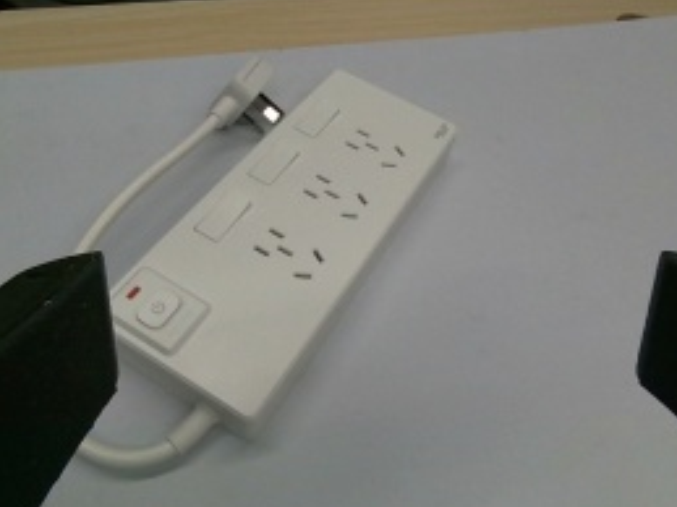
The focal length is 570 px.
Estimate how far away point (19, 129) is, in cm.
32.1
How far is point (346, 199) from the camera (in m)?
0.291
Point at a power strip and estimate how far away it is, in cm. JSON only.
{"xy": [231, 296], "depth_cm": 25.1}
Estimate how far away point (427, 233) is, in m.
0.317
